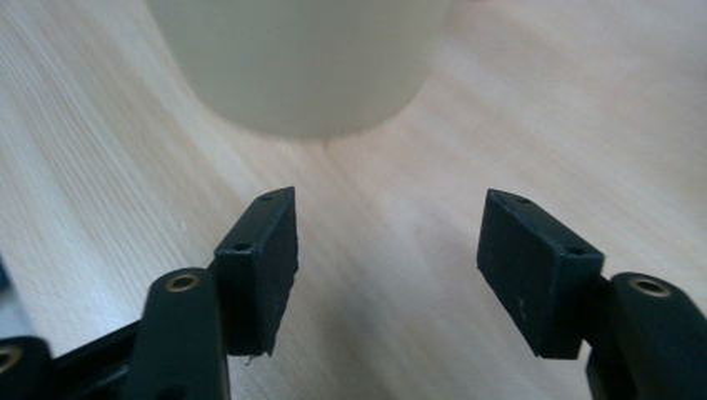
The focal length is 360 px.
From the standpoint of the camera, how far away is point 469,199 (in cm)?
17.4

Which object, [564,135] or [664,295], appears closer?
[664,295]

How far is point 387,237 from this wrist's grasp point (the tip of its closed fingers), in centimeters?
4.8

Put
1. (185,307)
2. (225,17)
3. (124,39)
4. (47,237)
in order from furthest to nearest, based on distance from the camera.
1. (124,39)
2. (47,237)
3. (225,17)
4. (185,307)

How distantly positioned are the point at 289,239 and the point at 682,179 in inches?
8.58

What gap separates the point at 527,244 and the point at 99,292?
14.9 centimetres

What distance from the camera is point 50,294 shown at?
0.442 ft

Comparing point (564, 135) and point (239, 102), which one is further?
point (564, 135)

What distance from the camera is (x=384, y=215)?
165 millimetres

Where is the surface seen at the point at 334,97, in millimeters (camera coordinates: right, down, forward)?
(-8, -45, 159)

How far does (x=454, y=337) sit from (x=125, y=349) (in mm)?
112

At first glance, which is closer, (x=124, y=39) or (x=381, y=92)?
(x=381, y=92)

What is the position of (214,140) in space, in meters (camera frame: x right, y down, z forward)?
(-0.069, -0.030, 0.180)

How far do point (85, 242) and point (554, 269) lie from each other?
0.167 metres

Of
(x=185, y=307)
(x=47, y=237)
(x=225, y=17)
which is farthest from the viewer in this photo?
(x=47, y=237)

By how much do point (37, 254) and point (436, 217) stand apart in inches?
6.52

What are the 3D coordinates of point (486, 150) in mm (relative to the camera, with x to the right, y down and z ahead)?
(71, -27, 191)

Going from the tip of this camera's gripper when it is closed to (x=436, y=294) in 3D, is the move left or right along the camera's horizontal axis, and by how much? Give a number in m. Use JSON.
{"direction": "right", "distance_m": 0.025}

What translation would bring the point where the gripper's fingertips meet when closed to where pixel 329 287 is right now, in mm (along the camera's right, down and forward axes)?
(-18, 26, 33)

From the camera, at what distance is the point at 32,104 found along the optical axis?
184mm

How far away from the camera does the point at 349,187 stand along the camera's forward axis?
0.172 meters

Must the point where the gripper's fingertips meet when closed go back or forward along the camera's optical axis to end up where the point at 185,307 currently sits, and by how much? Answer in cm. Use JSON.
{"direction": "back", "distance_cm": 5.1}

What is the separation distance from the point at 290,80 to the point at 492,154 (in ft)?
0.364

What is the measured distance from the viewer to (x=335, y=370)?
129 millimetres

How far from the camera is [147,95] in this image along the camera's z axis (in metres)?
0.193

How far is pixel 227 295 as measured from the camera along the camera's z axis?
72 mm

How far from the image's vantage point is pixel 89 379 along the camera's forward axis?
0.062m
